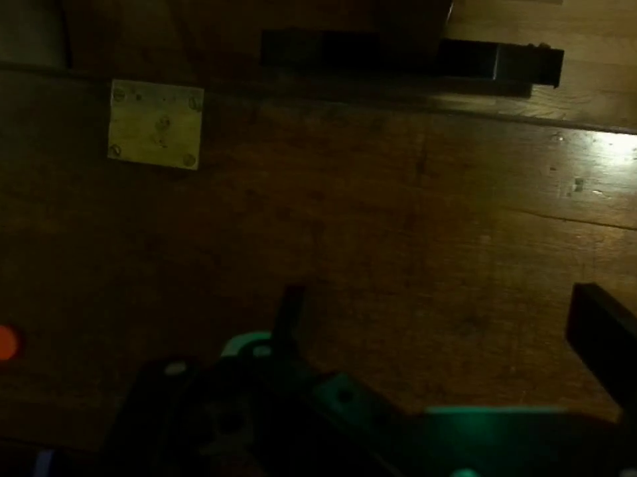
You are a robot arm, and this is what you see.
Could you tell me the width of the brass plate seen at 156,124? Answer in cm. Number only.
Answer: 7.9
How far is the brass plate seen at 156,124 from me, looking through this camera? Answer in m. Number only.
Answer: 0.404
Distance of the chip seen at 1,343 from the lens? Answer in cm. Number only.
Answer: 43.6
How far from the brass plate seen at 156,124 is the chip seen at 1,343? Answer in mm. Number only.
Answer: 244
